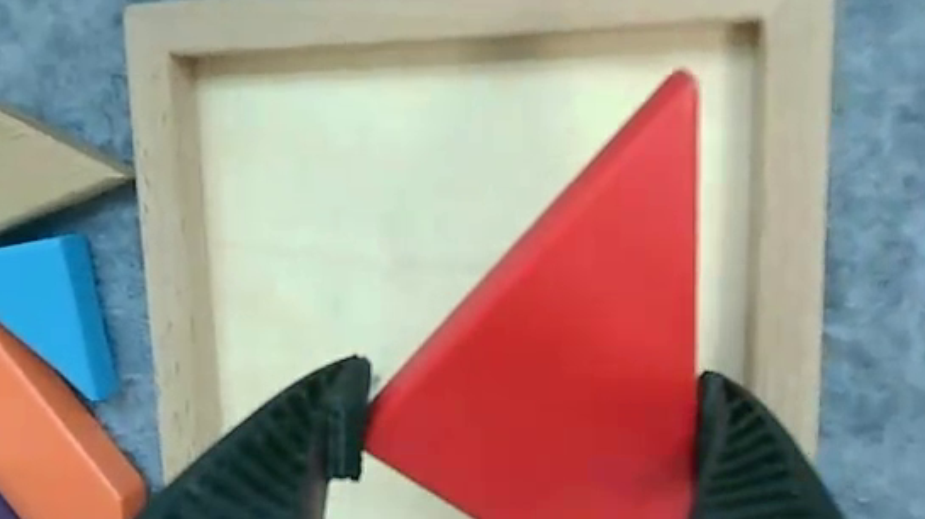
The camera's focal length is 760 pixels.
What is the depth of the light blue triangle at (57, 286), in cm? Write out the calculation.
Actual size ~ 2.4 cm
Edges: (17, 335), (89, 250)
Apparent size = sqrt((89 - 17)**2 + (335 - 250)**2) = 111 px
Depth = focal length * actual size / apparent size = 760 * 2.4 / 111 = 16.4 cm
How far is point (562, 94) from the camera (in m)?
0.13
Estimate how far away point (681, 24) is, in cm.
12.2
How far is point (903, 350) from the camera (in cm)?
12.7
